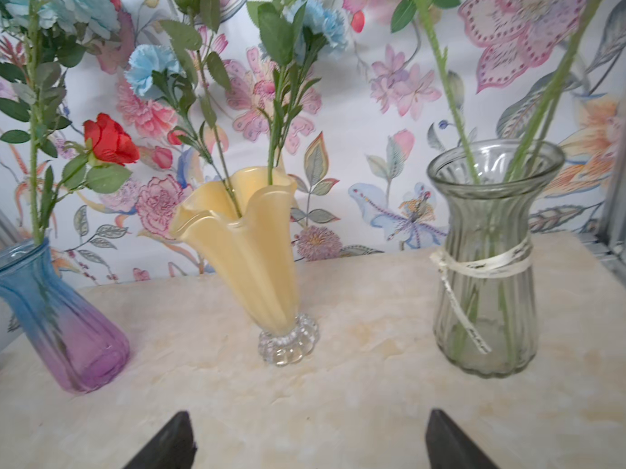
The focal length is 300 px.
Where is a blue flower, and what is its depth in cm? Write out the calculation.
Location: (151, 59)
Endpoints: (133, 91), (166, 48)
Span in pixels = √((166 − 133)² + (91 − 48)²) = 54 px
True span ≈ 6.5 cm
Depth = focal length × true span / span in pixels = 300 × 6.5 / 54 = 36.1 cm
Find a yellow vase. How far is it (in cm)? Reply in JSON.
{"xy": [244, 245], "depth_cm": 30.2}
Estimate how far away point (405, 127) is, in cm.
46.3
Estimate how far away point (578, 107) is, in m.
0.413
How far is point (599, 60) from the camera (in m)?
0.385
